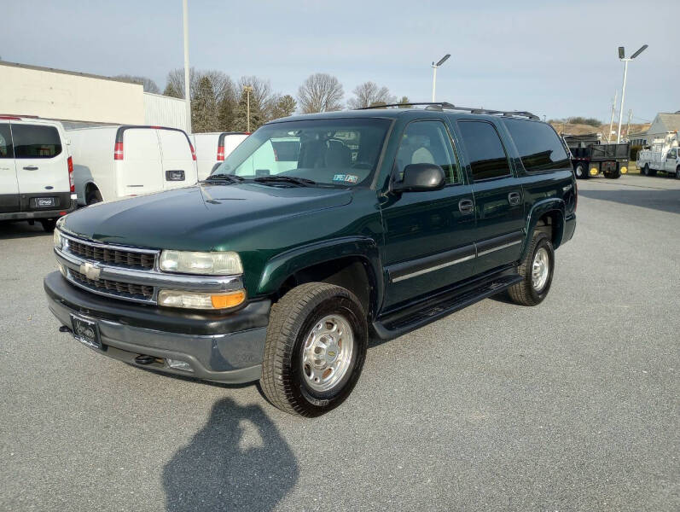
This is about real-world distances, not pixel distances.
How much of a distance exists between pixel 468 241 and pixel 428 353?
981mm

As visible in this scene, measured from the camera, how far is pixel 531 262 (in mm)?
5652

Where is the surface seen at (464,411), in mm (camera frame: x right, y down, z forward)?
(787, 983, 3564)

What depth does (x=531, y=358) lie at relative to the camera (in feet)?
14.7

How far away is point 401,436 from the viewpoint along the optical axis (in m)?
3.27

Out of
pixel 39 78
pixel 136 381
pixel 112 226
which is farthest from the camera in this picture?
pixel 39 78

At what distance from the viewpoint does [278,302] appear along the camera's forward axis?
330 cm

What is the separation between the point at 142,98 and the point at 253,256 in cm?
3337

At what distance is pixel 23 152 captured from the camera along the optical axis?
9445mm

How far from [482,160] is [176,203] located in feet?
8.79

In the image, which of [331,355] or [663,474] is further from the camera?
[331,355]

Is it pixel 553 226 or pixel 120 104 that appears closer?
pixel 553 226

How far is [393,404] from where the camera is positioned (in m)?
3.67

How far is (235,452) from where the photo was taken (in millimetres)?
3086

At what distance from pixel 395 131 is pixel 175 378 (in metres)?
2.38

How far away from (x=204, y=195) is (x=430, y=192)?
1.65 meters

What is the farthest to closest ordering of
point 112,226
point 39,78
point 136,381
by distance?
point 39,78, point 136,381, point 112,226

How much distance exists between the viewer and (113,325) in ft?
10.3

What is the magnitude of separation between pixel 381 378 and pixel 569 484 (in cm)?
155

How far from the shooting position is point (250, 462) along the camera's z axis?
2.98m

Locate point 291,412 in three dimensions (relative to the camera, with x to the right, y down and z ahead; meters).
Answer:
(-0.29, 0.93, 3.36)

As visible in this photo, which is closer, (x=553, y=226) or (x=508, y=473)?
(x=508, y=473)

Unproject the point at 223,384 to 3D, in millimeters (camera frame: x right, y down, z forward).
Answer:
(-806, 892, 3922)
